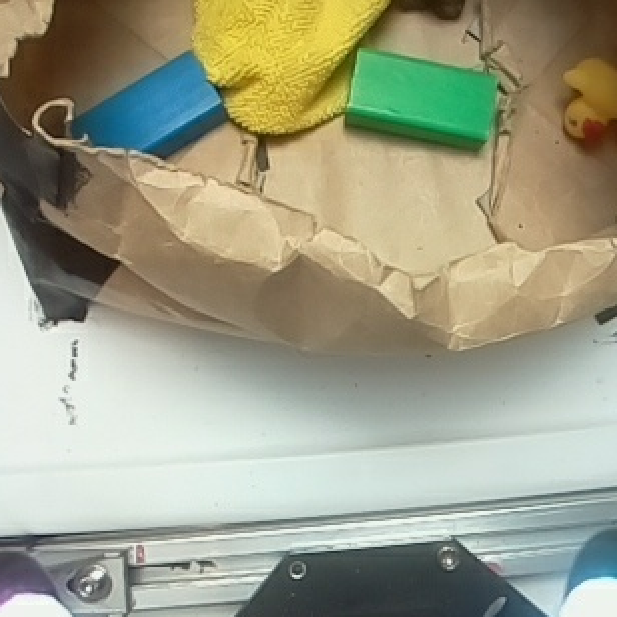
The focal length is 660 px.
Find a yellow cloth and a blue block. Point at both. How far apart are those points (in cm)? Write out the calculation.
Yellow cloth: pixel (281, 1), depth ≈ 25.8 cm
Blue block: pixel (151, 107), depth ≈ 27.3 cm
Gap across the image ≈ 6.6 cm
Depth gap = 27.3 − 25.8 = 1.5 cm
Distance = √(gap across the image² + depth gap²) = √(6.6² + 1.5²) = 6.8 cm
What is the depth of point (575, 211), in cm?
28.1
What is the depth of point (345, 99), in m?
0.281
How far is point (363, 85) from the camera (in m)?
0.272
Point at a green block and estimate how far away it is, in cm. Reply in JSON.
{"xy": [421, 97], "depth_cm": 27.2}
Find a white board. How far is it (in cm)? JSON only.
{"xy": [347, 429], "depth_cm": 28.2}
